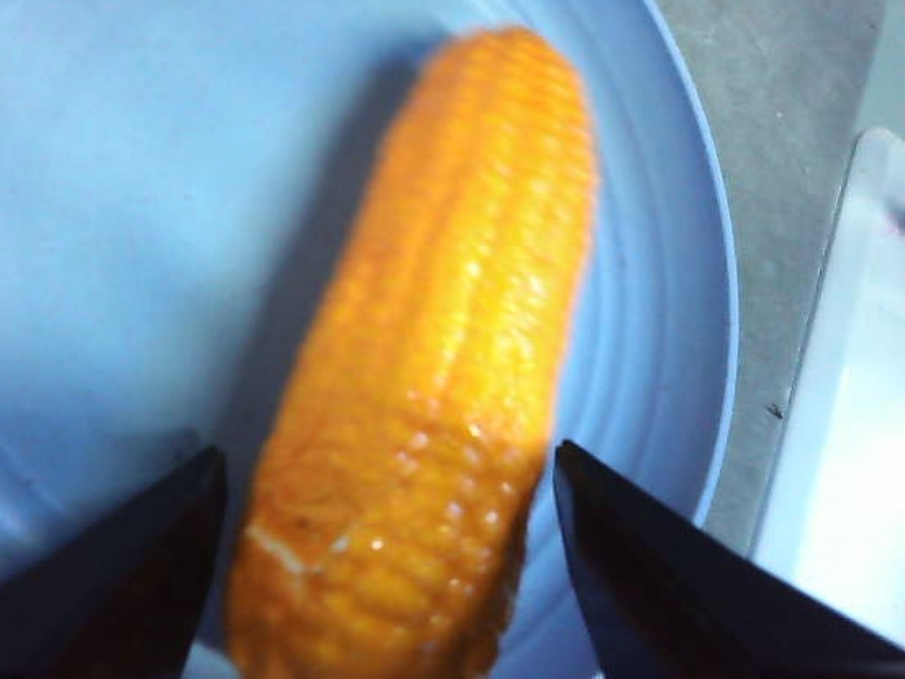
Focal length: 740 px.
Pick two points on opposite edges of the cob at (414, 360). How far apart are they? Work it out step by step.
Real size ≈ 4.5 cm
Edge pixels: (305, 336), (555, 391)
Size in pixels = √((555 - 305)² + (391 - 336)²) = 256 px
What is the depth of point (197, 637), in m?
0.122
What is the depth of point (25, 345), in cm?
13.8
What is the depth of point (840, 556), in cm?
31.6
